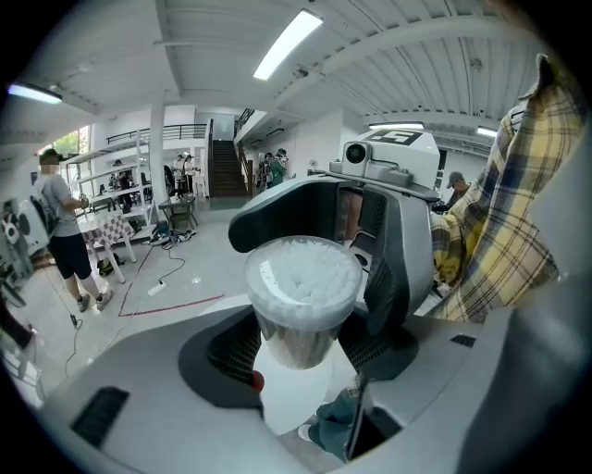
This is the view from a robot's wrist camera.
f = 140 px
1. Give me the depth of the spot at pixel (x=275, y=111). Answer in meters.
Roughly 2.65m.
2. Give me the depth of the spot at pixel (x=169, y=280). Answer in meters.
Roughly 1.27m.
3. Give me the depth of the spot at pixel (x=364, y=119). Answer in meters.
Roughly 2.78m.
